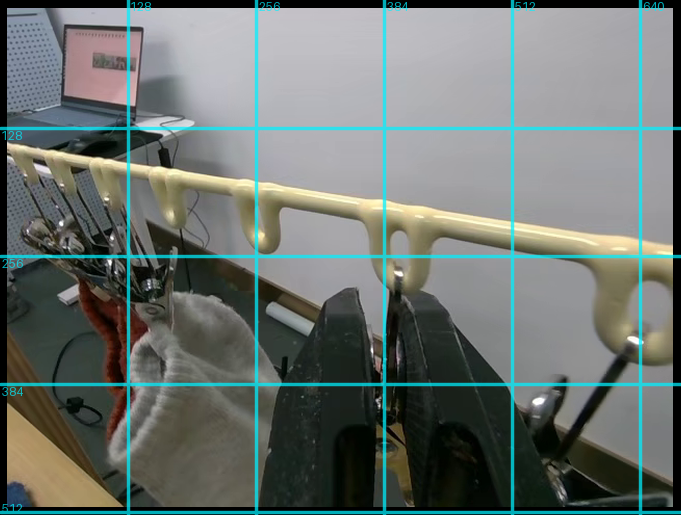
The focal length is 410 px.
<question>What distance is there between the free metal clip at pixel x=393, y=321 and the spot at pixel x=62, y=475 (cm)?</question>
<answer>Best guess: 34.7 cm.</answer>
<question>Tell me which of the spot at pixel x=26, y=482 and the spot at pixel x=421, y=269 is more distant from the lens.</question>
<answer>The spot at pixel x=26, y=482 is further away.</answer>
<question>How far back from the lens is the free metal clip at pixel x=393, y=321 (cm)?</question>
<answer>Roughly 9.2 cm.</answer>
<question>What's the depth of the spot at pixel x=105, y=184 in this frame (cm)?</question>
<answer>About 12.7 cm from the camera.</answer>
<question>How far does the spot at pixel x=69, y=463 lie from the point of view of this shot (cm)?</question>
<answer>The spot at pixel x=69, y=463 sits about 31.4 cm away.</answer>
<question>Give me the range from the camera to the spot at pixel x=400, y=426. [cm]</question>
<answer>7.9 cm.</answer>
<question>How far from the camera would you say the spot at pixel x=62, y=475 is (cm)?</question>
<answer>Roughly 30.6 cm.</answer>
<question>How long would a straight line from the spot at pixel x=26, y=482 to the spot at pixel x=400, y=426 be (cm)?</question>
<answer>It's about 35.9 cm.</answer>
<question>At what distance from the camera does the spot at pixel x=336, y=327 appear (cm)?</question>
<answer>Looks like 7.8 cm.</answer>
